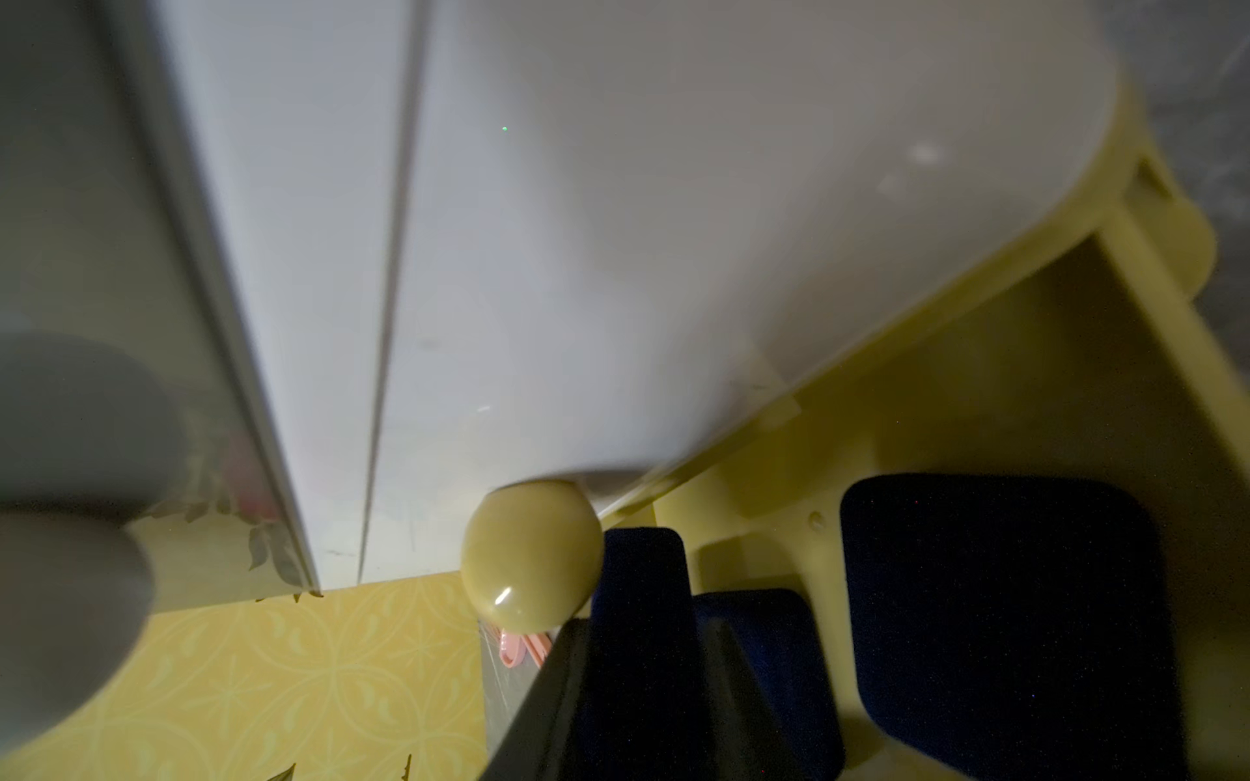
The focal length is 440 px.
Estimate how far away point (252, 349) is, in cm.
4.3
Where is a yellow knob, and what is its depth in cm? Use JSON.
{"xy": [531, 557], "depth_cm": 8.4}
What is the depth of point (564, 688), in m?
0.08
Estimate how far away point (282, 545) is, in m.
0.10
